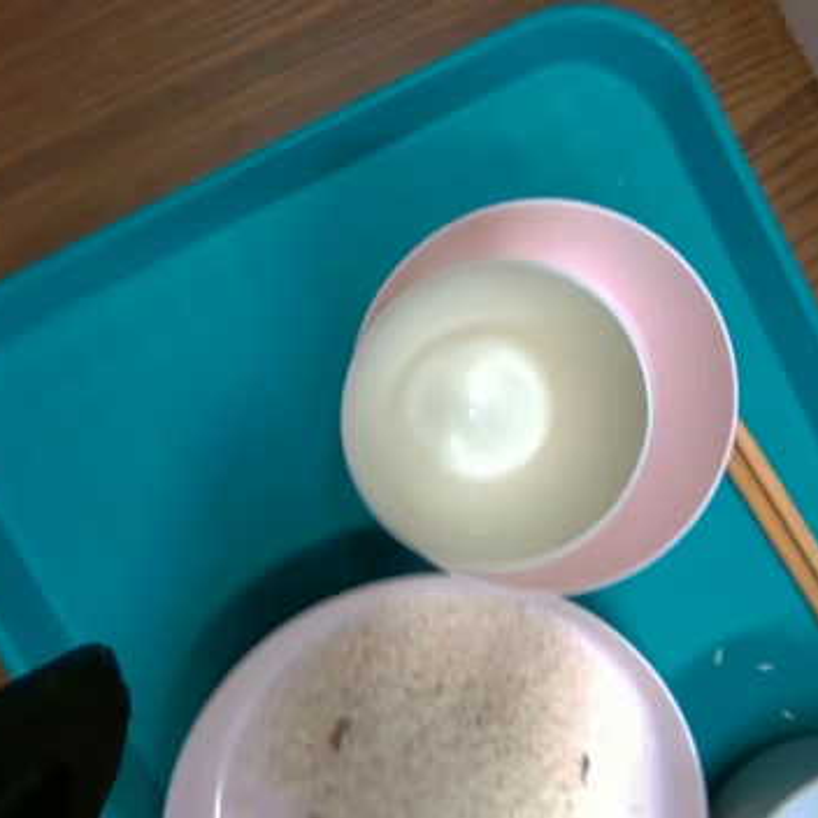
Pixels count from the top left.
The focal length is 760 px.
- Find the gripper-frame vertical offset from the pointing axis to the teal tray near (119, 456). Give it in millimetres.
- 54 mm down
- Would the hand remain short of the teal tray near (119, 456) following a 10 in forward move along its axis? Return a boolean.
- false
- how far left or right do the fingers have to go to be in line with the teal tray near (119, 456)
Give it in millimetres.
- 128 mm to the left
